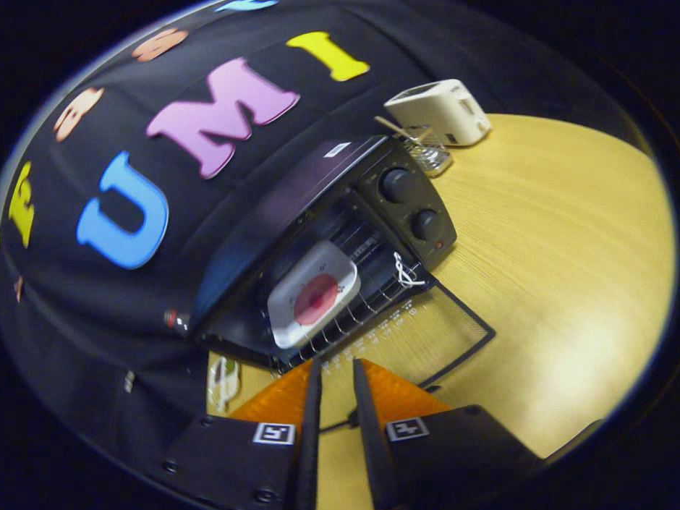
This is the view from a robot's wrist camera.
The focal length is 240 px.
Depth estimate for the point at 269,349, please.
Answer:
Depth: 11.7 inches.
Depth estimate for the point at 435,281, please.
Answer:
Depth: 10.6 inches.
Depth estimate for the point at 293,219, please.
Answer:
Depth: 8.1 inches.
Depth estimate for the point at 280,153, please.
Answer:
Depth: 22.8 inches.
